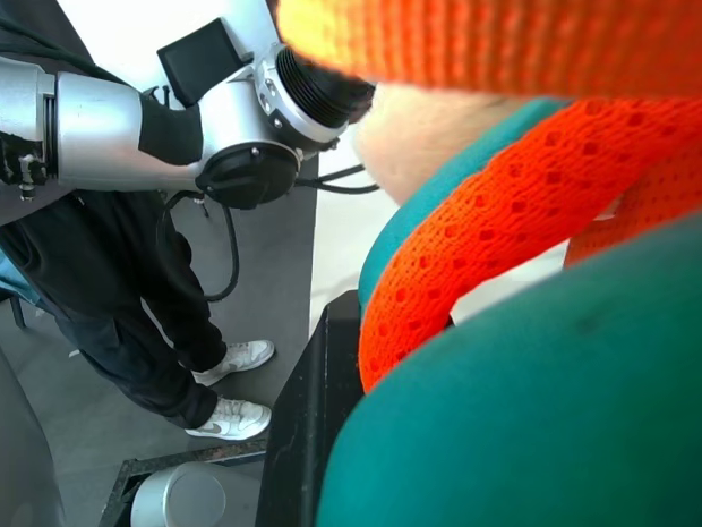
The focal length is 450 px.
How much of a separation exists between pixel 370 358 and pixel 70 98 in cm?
26.9

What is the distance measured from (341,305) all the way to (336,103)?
0.22 meters

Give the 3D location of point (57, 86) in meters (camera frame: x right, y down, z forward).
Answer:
(-0.168, -0.101, 0.248)

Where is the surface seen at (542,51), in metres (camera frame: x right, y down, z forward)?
(0.022, -0.025, 0.052)

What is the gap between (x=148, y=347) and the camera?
3.085 feet

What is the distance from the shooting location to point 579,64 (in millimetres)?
53

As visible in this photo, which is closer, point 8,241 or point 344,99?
point 344,99

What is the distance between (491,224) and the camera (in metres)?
0.06

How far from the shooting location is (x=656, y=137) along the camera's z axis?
0.06 m

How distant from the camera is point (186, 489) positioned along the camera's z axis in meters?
0.36

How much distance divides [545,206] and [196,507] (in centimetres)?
40.2

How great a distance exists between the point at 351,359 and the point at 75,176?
0.27m

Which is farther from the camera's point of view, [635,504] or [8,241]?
[8,241]

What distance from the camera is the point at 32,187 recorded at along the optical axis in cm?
25.0

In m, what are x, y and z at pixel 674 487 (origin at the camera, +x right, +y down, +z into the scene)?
(0.035, 0.024, 0.048)

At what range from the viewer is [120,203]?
2.676ft

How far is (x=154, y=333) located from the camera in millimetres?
952

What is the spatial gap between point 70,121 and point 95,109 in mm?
16

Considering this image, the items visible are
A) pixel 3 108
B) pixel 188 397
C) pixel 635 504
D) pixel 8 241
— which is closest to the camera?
pixel 635 504

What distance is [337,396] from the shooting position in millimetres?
64

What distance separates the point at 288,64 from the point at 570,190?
24.0 cm

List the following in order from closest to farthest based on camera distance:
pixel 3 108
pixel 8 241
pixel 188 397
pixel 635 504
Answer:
pixel 635 504
pixel 3 108
pixel 8 241
pixel 188 397

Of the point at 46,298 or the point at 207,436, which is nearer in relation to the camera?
the point at 46,298
